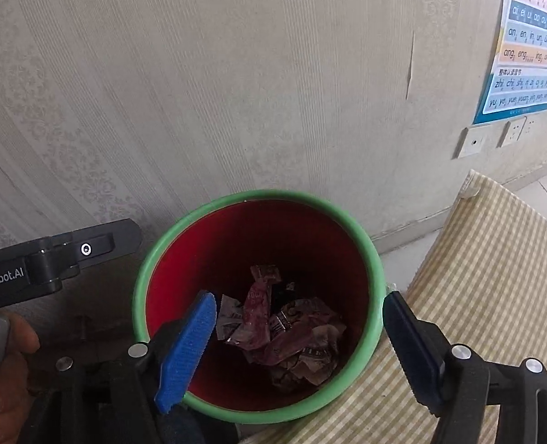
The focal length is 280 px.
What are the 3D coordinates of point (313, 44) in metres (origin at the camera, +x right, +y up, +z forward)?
(0.041, 0.204, 0.270)

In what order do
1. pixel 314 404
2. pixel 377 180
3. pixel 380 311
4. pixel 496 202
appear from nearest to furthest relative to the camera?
1. pixel 314 404
2. pixel 380 311
3. pixel 496 202
4. pixel 377 180

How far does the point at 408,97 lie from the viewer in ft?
1.175

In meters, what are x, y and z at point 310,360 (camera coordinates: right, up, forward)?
(0.046, -0.184, 0.333)

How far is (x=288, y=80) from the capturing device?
11.92 inches

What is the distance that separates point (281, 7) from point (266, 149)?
0.197m

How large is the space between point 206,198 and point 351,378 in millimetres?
327

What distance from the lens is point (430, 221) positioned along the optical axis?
2.276 ft

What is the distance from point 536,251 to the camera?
22.1 cm

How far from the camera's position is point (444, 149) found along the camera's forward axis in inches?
18.89

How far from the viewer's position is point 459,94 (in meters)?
0.369

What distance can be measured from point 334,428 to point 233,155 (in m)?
0.343

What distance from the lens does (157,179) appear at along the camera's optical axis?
0.363 metres

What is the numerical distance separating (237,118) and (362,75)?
0.173m

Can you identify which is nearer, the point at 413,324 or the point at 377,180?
the point at 413,324

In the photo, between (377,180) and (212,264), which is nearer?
(212,264)

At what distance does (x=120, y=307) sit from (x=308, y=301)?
0.507 m

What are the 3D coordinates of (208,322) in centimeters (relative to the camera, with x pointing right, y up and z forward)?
(-2.7, -4.1, 10.7)

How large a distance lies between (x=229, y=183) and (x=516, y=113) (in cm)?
67.0

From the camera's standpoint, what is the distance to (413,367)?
2.92 inches

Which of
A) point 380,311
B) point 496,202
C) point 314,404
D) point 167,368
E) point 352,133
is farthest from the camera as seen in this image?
point 352,133

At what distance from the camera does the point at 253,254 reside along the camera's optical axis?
0.396 metres

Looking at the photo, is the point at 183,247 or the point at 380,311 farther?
the point at 183,247
